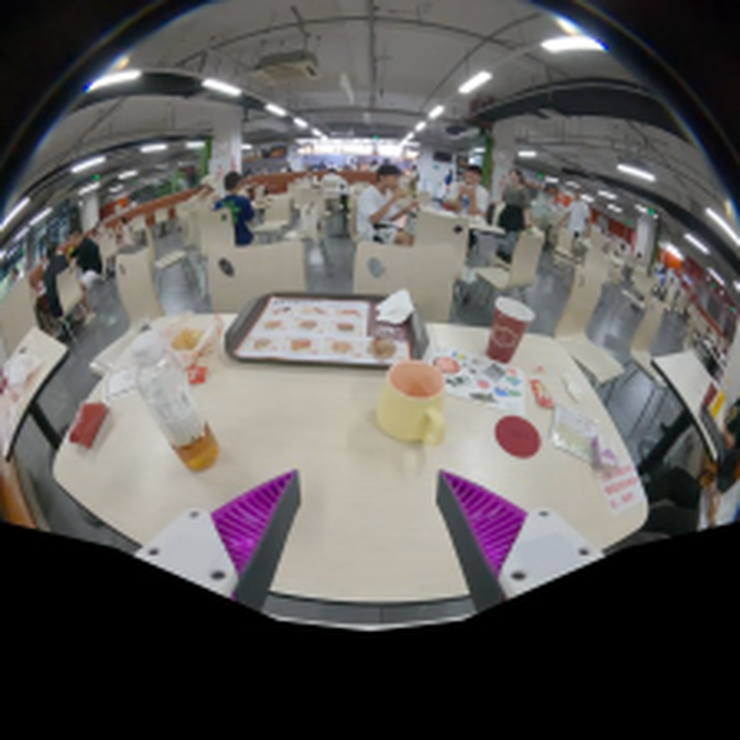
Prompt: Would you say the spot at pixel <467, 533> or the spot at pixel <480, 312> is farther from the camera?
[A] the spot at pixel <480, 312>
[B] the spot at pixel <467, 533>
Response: [A] the spot at pixel <480, 312>

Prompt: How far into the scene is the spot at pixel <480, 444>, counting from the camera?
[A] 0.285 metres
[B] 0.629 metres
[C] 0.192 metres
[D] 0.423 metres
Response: [D] 0.423 metres

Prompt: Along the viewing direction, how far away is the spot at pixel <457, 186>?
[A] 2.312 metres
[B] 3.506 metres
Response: [A] 2.312 metres

